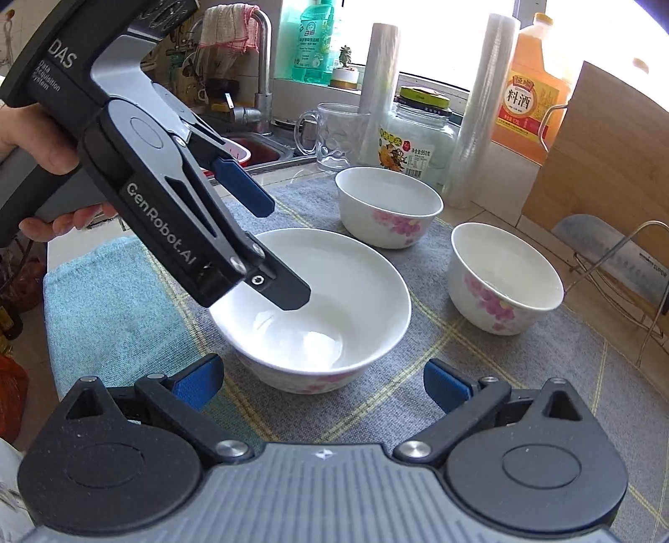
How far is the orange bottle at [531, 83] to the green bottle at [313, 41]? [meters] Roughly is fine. around 0.50 meters
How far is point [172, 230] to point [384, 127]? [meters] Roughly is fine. around 0.39 meters
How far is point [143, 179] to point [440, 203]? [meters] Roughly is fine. around 0.27 meters
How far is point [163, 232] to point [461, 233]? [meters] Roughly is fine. around 0.24 meters
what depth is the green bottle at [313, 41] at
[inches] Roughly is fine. around 22 inches
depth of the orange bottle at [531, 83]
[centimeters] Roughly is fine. around 29 centimeters
